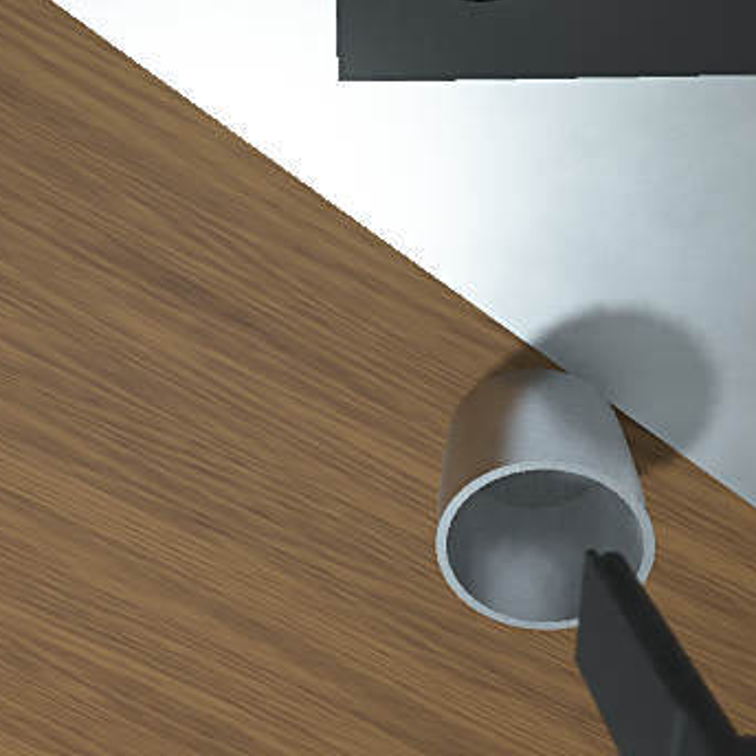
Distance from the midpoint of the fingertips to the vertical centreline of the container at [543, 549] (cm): 14.5 centimetres
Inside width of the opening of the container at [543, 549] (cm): 6.3 centimetres
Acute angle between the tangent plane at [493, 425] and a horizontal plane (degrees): 88 deg
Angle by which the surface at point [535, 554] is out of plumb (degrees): 2 deg
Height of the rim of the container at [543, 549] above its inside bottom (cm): 6.2 centimetres
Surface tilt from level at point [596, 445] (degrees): 89 deg
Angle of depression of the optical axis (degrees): 60 deg
